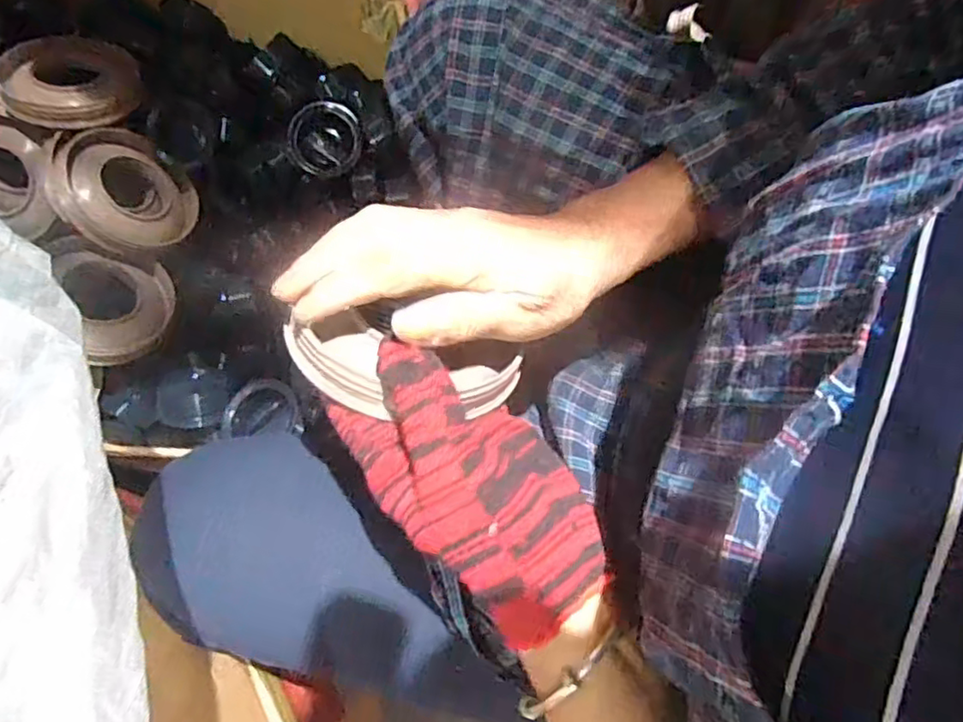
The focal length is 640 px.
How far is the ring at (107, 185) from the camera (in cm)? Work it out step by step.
Edges: (46, 191), (196, 192)
True size ≈ 14.2 cm
Size in pixels = √((196 − 46)² + (192 − 191)²) = 150 px
Distance from the camera = focal length × true size ÷ size in pixels = 640 × 14.2 ÷ 150 = 60.6 cm
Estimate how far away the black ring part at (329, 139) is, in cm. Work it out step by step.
Edges: (324, 99), (324, 179)
True size ≈ 7.7 cm
Size in pixels = 179 − 99 = 80 px
Distance from the camera = focal length × true size ÷ size in pixels = 640 × 7.7 ÷ 80 = 61.6 cm
